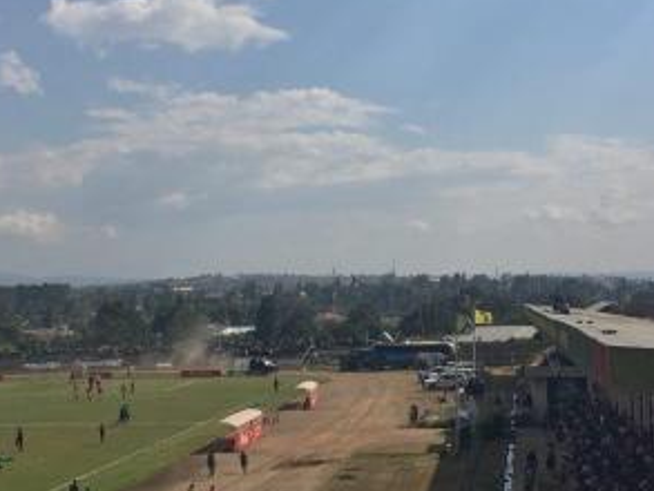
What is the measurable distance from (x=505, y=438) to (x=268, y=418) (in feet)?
69.7

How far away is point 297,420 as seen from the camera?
7257 centimetres

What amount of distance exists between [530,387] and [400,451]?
9.19 metres

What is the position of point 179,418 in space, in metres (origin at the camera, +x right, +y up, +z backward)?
(-9.40, -11.05, -74.00)

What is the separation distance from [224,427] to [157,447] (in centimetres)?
364

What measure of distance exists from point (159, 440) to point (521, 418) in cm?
1939

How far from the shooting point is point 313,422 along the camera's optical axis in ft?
234

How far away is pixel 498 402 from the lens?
6816 centimetres

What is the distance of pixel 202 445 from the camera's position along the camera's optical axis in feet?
197

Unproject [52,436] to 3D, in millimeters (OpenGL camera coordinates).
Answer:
(-15681, -10911, -65968)

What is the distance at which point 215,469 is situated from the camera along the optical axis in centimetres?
5206

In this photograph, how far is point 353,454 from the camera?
5649 cm

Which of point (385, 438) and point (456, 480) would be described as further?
point (385, 438)

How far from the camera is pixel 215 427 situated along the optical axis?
67.8m

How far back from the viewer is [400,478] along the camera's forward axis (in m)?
48.3

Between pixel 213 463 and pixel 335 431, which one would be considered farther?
pixel 335 431

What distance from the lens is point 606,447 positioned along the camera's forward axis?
41515 mm

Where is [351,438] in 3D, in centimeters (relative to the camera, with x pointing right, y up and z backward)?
(132, -1044, -6284)

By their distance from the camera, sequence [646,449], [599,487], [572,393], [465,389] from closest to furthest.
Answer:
[599,487] → [646,449] → [572,393] → [465,389]

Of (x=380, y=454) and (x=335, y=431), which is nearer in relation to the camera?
(x=380, y=454)

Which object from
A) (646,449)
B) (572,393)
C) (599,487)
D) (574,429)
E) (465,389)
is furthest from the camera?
(465,389)

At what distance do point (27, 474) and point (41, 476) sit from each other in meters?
0.91

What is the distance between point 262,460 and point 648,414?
18508mm
